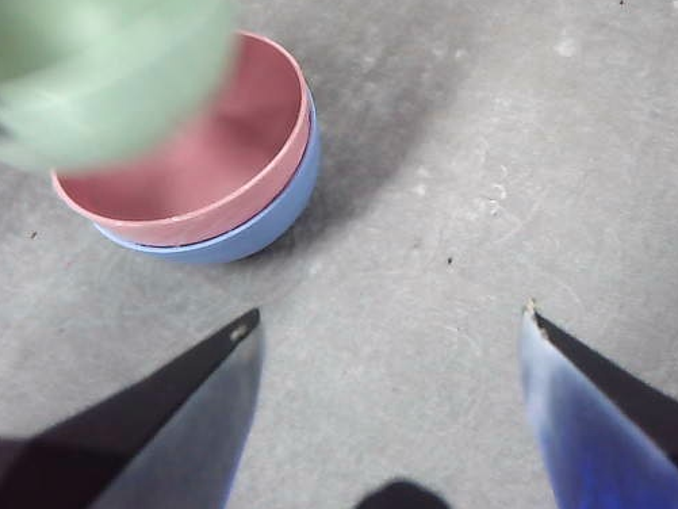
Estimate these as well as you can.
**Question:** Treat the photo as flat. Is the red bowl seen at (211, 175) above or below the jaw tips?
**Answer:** above

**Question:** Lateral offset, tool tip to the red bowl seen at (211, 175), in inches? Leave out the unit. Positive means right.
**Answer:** -4.9

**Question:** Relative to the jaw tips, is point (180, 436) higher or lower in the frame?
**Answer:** lower

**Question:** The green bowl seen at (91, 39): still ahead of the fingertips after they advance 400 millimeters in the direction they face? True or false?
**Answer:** false

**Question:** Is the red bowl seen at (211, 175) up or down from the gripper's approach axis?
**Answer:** down

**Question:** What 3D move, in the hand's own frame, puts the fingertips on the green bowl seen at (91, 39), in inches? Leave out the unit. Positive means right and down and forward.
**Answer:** (-6.6, -1.4, 9.4)

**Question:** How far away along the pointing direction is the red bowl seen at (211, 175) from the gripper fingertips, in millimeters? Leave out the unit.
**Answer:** 291

